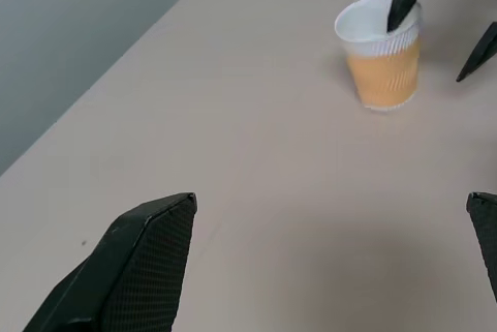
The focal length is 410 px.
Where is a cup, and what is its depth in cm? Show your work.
Pixel: (383, 59)
Endpoints: (345, 49), (418, 53)
Size in the image = √((418 - 345)² + (53 - 49)²) = 73 px
Real size ≈ 6.5 cm
Distance from the camera = focal length · real size / size in the image = 410 · 6.5 / 73 = 36.5 cm
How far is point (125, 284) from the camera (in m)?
0.065
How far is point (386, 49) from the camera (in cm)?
34.0
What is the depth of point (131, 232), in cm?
7.3
